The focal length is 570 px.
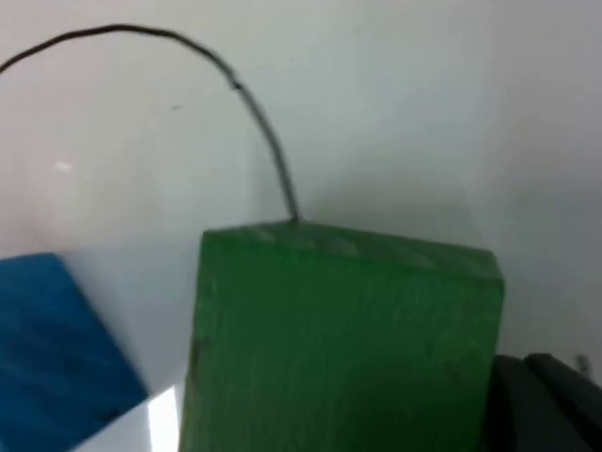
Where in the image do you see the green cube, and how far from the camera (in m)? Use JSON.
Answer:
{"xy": [339, 349], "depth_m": 0.097}

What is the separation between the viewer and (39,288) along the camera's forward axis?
0.15 m

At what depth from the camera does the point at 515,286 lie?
0.420 ft

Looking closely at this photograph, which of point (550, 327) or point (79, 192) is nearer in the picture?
point (550, 327)

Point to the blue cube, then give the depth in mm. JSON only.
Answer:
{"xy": [56, 349], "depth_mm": 144}

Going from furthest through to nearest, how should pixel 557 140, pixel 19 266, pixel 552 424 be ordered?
pixel 19 266 → pixel 557 140 → pixel 552 424

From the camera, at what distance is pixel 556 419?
91 millimetres

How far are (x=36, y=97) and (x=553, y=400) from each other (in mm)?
148

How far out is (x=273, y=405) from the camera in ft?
0.32

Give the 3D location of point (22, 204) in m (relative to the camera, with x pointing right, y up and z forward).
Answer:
(-0.079, 0.011, 0.164)

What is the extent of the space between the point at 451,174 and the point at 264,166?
4.5 centimetres

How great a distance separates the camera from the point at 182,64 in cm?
14.8

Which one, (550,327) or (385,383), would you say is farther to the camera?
(550,327)

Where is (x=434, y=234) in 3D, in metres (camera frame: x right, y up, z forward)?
(0.031, 0.002, 0.133)

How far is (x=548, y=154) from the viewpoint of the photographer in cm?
12.5

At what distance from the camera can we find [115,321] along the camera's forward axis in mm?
158

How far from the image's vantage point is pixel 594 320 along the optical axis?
4.88 inches

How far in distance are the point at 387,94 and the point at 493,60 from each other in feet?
0.08
